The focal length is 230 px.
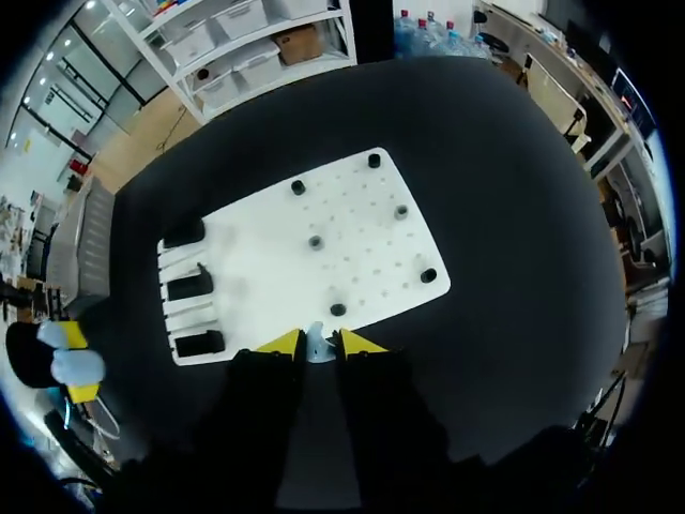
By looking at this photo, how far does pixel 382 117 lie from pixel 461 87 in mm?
172

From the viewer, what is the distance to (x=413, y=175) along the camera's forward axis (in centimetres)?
21.2

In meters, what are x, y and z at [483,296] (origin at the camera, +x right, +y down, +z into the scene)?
(0.144, 0.043, 0.173)

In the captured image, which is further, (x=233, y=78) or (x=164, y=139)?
(x=164, y=139)

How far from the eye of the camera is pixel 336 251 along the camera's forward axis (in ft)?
0.651

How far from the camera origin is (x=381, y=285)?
0.186 metres

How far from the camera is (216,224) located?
22.5cm

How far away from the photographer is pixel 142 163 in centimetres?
145.0

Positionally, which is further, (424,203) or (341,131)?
(341,131)

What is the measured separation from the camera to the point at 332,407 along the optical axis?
0.169m

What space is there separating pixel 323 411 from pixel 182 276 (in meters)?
0.204

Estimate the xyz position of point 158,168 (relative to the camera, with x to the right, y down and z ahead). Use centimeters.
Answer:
(-28.7, -13.8, 28.5)

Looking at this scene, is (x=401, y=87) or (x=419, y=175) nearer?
(x=419, y=175)

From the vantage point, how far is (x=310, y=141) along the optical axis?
0.241 metres

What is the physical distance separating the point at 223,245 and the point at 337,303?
13.0 cm

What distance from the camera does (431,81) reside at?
9.78 inches

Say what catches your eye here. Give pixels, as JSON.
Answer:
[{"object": "small pale earbud", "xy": [314, 345]}]

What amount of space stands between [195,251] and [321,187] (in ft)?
0.506
